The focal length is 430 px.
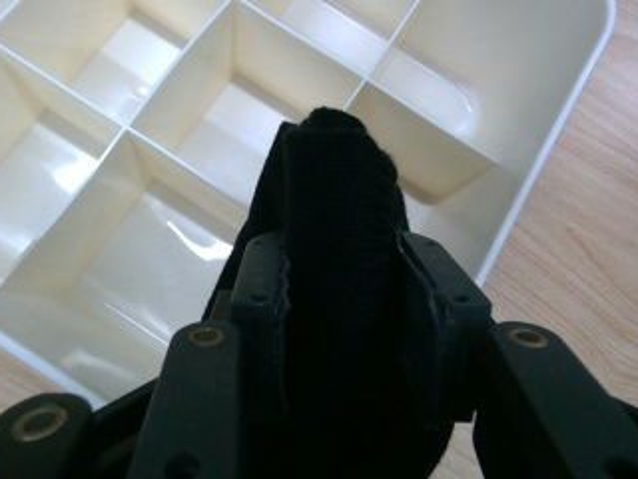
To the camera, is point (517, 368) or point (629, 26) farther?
point (629, 26)

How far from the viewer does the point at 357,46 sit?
213 millimetres

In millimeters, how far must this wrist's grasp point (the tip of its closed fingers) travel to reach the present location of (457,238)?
63

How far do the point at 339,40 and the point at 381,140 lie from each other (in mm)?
65

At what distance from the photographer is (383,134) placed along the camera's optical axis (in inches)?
7.03

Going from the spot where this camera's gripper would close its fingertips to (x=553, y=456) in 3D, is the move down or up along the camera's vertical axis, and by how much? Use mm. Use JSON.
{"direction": "down", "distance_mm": 18}

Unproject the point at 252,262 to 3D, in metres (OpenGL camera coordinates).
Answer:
(-0.014, -0.005, -0.088)

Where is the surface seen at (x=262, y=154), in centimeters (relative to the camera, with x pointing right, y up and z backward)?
(-2.6, 3.8, -19.5)

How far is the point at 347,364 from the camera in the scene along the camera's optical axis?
3.40 inches

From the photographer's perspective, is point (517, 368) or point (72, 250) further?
point (72, 250)

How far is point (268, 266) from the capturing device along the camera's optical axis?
86mm

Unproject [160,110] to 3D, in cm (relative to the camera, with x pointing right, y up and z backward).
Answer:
(-5.8, 4.7, -15.5)

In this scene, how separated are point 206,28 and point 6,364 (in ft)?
0.490

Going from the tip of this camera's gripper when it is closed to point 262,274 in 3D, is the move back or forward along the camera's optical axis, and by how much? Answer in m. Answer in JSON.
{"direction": "back", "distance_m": 0.030}

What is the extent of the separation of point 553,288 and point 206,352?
191 mm

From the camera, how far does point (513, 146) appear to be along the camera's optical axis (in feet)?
0.519

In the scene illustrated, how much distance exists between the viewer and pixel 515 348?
0.067 metres

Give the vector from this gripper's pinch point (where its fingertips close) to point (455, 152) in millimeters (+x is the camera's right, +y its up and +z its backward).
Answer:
(47, 39, -51)

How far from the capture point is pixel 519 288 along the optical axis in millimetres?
204

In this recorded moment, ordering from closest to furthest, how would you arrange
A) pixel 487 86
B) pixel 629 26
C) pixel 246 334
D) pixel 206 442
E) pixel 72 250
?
1. pixel 206 442
2. pixel 246 334
3. pixel 72 250
4. pixel 487 86
5. pixel 629 26

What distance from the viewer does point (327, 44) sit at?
8.30 inches

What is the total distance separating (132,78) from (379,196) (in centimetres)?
15.7

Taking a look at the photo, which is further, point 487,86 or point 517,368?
point 487,86

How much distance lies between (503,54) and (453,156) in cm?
6.1

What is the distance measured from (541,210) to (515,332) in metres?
0.164

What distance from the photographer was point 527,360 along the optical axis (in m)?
0.064

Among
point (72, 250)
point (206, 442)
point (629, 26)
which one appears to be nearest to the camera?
point (206, 442)
